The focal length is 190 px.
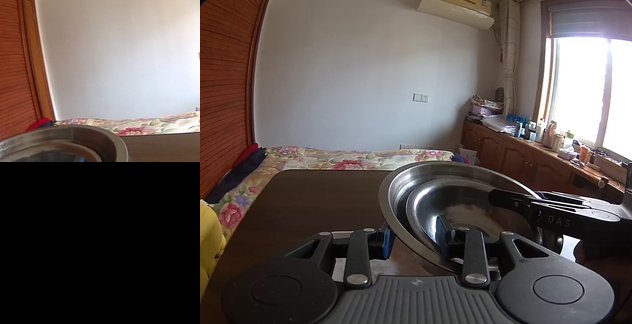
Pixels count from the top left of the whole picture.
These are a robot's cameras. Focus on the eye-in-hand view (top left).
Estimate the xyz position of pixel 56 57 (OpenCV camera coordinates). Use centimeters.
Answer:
(-54.4, -31.1, 242.4)

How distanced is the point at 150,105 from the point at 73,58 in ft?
3.436

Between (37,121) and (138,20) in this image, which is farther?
(138,20)

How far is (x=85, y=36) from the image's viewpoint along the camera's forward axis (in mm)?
2262

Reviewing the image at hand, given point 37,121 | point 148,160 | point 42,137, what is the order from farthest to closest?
point 37,121 → point 148,160 → point 42,137

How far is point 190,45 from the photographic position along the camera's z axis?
187.3cm

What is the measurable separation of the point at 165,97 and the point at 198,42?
2.296 feet

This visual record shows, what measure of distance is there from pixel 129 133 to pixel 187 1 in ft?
5.098

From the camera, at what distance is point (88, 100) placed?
2.336 m

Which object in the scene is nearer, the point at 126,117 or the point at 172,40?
the point at 172,40

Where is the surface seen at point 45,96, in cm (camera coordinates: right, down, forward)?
(-67.7, 17.9, 236.4)

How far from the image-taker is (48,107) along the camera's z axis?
2379mm

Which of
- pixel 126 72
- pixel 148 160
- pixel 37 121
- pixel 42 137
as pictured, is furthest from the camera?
pixel 126 72

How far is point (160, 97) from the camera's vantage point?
203.8cm

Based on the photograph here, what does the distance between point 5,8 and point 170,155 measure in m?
1.398

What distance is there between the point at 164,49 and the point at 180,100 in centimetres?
56.7

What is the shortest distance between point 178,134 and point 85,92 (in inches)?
76.87

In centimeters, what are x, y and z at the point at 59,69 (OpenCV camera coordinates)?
(-50.3, -15.2, 242.8)

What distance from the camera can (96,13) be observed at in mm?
2187

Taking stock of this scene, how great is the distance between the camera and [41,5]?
7.961 ft

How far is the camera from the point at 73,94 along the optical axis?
239.7 cm

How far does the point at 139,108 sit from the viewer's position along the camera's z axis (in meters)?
2.129

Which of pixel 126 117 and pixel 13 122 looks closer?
pixel 13 122
